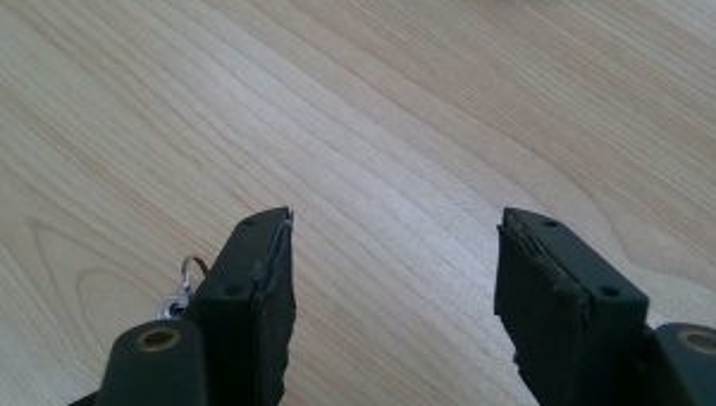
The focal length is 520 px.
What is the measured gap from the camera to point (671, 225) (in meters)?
0.173

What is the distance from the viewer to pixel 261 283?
7.5 cm

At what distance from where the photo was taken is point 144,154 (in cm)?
19.8

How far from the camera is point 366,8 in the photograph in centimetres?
21.1

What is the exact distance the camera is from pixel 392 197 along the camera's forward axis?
184 millimetres

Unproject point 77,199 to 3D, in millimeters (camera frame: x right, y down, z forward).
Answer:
(-106, -1, 194)

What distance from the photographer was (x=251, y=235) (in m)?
0.091

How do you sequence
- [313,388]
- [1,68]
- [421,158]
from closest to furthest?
1. [313,388]
2. [421,158]
3. [1,68]

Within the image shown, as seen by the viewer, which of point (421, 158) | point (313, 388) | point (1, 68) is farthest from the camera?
point (1, 68)

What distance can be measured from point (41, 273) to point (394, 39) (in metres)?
0.159

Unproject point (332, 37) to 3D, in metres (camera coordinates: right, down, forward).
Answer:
(-0.010, -0.066, 0.208)

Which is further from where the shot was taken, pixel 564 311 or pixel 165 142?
pixel 165 142

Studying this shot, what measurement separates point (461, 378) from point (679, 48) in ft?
0.475

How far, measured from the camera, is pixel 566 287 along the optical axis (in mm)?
75

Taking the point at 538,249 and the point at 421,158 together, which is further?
the point at 421,158

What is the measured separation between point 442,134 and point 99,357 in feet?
0.470

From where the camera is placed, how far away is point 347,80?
201 mm

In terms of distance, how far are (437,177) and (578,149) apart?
0.166ft

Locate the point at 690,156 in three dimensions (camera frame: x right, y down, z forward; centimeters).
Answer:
(11.5, -1.6, 18.0)

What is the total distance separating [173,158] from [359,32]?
8.8 centimetres

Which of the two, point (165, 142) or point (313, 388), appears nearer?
point (313, 388)

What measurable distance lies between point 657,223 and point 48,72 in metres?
0.240

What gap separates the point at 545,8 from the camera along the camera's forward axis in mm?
204
